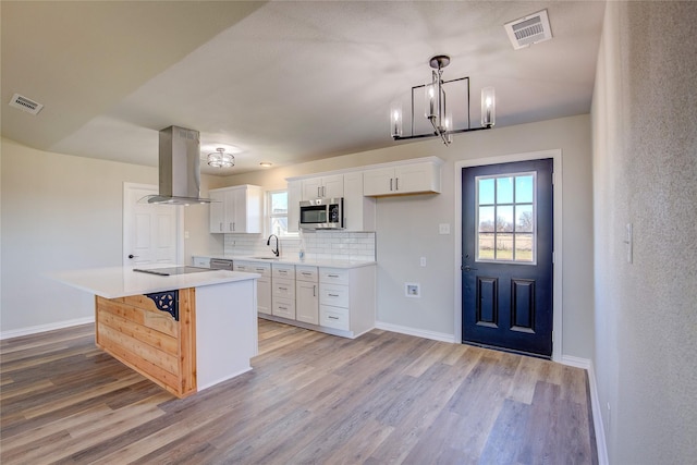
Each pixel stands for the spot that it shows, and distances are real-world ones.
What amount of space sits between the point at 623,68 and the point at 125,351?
4154mm

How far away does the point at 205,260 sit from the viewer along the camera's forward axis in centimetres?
582

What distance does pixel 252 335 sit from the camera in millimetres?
3201

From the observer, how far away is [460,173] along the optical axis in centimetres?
387

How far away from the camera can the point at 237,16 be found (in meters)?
1.81

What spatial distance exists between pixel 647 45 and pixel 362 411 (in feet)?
8.11

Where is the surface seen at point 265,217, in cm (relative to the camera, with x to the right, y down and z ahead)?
(-141, -26, 593)

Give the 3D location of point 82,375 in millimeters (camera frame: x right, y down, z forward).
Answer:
(-2371, 1270, 3121)

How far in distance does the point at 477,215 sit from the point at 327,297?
197cm

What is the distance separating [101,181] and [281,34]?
4.38 m

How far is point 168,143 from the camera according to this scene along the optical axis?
3641 mm

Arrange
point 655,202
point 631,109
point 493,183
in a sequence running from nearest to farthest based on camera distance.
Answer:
point 655,202 < point 631,109 < point 493,183

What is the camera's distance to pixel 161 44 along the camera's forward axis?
6.89 ft

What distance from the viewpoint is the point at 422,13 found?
178 cm

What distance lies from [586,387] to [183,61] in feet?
12.6

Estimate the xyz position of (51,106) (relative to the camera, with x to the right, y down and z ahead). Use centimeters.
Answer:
(-266, -113, 315)

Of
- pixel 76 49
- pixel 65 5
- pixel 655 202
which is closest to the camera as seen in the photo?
pixel 655 202

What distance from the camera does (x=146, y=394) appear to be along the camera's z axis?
2.75 m

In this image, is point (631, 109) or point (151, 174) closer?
point (631, 109)

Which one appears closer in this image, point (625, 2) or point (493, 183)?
point (625, 2)

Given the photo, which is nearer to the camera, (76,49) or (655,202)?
(655,202)

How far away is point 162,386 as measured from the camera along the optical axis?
9.41 ft

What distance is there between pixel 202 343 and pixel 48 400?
1.18 meters
